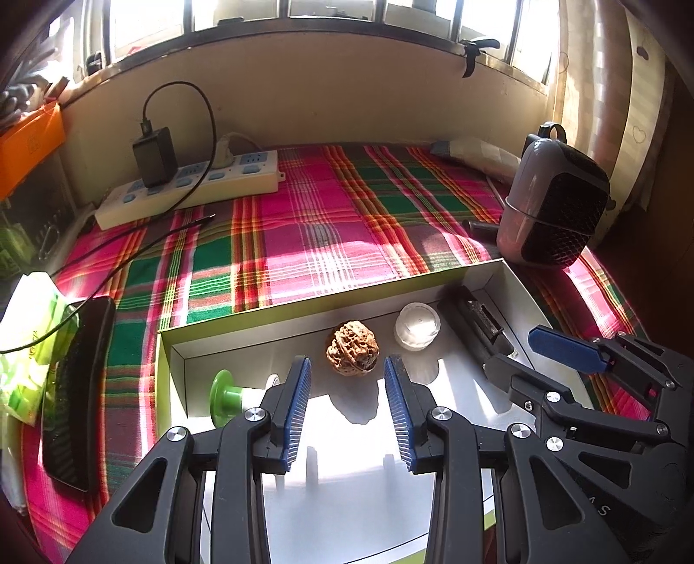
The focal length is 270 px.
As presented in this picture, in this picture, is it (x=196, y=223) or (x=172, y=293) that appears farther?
(x=196, y=223)

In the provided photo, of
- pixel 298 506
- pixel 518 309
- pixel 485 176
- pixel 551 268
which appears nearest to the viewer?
pixel 298 506

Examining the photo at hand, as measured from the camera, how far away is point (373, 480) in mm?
117

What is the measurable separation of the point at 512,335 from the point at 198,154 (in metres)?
0.456

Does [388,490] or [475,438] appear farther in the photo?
[388,490]

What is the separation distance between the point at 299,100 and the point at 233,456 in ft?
1.378

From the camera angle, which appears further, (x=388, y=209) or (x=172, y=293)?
(x=388, y=209)

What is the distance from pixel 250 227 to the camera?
233 millimetres

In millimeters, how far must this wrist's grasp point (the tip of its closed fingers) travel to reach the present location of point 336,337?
18

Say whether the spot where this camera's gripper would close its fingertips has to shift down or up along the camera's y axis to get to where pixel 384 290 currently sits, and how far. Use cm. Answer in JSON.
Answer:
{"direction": "up", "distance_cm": 3.8}

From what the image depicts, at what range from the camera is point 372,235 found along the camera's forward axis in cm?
23.8

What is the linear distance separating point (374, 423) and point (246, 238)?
18.2 cm

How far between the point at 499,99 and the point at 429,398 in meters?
0.558

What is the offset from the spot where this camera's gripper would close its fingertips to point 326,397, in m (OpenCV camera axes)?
(-0.011, 0.024, 0.014)

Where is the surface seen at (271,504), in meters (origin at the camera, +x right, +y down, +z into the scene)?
(-0.039, 0.109, 0.103)

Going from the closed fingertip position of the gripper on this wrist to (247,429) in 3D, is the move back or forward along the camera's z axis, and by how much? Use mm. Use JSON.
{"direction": "back", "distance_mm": 61}

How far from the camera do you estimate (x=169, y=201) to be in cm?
24.2

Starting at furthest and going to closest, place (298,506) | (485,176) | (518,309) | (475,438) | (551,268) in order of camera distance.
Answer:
(485,176) > (551,268) > (518,309) > (298,506) > (475,438)

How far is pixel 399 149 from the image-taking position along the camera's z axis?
1.286 feet

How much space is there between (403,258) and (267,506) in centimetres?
20.6

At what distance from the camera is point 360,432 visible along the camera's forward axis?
0.438ft

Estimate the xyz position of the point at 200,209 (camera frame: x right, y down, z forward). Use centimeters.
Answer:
(-16.2, -9.5, 25.3)

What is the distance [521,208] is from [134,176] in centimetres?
51.7

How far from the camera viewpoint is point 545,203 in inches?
6.60

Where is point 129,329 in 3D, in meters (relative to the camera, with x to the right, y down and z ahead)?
(-0.170, 0.027, 0.157)

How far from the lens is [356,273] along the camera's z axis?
0.207m

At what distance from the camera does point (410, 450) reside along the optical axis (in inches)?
2.68
